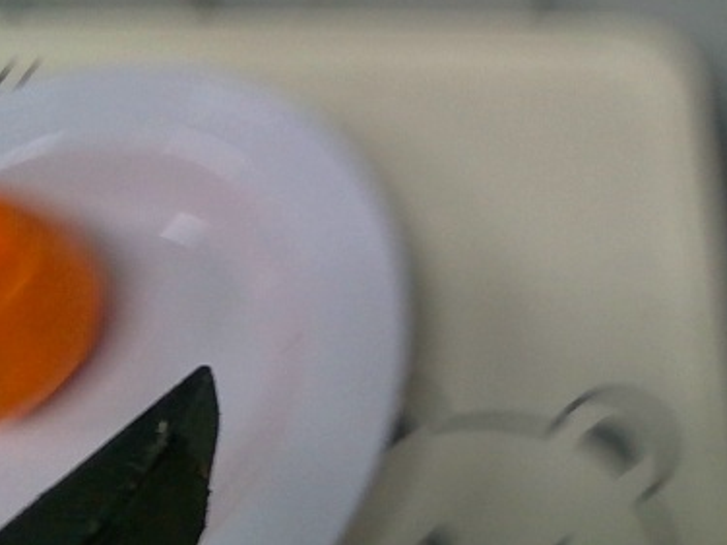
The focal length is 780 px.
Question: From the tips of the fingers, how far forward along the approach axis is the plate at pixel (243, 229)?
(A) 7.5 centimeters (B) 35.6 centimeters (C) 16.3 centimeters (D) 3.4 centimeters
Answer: C

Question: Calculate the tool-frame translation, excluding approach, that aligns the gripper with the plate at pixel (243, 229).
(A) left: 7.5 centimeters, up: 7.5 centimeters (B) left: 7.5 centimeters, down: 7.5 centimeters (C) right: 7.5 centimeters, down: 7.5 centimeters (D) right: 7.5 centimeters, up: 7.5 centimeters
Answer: B

